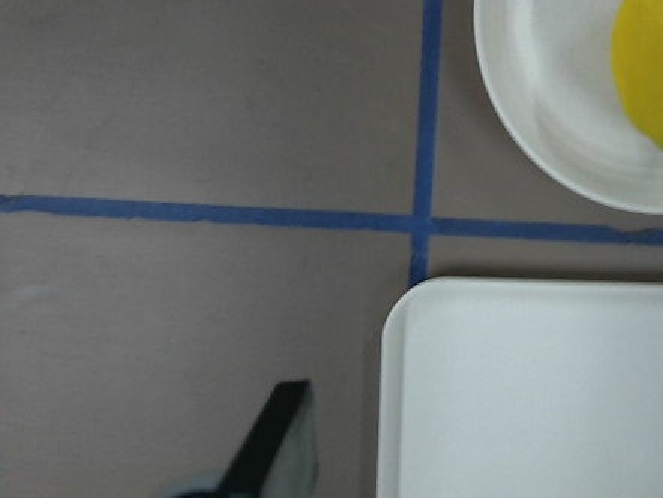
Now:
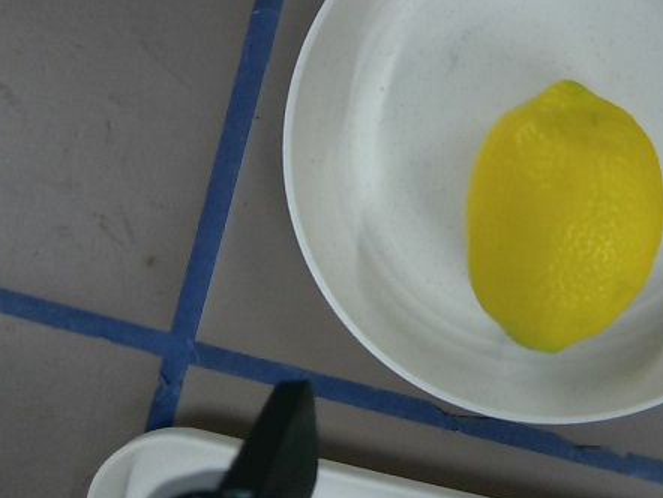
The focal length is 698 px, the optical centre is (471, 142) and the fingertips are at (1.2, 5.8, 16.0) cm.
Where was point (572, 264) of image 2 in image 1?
out of view
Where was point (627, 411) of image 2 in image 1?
out of view
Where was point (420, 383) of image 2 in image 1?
[604, 200]
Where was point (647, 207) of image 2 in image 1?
out of view
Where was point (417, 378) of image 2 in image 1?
[601, 197]
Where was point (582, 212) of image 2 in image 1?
out of view
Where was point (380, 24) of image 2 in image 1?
out of view
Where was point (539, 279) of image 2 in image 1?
out of view
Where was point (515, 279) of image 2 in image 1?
out of view
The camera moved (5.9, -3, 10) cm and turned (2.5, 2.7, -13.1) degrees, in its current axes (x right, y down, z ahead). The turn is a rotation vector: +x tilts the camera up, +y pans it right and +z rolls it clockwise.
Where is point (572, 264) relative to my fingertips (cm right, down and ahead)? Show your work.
In image 1: out of view, so can't triangulate
Estimated depth ~ 20.9 cm
Right of the camera = (x - centre x) * depth / focal length = (572 - 471) * 20.9 / 698 = 3.0 cm
Down from the camera = (y - centre y) * depth / focal length = (264 - 142) * 20.9 / 698 = 3.7 cm
Offset = (right, down, depth) - fingertips = (3.0, 3.7, 20.9) - (1.2, 5.8, 16.0) = (1.8, -2.1, 4.9) cm
If I closed now, would that point be between the fingertips? no
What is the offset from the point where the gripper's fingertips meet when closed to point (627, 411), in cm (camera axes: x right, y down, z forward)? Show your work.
In image 1: out of view, so can't triangulate
Estimated depth ~ 25.6 cm
Right of the camera = (x - centre x) * depth / focal length = (627 - 471) * 25.6 / 698 = 5.7 cm
Down from the camera = (y - centre y) * depth / focal length = (411 - 142) * 25.6 / 698 = 9.9 cm
Offset = (right, down, depth) - fingertips = (5.7, 9.9, 25.6) - (1.2, 5.8, 16.0) = (4.5, 4.1, 9.6) cm
If I closed now, would that point be between the fingertips? no
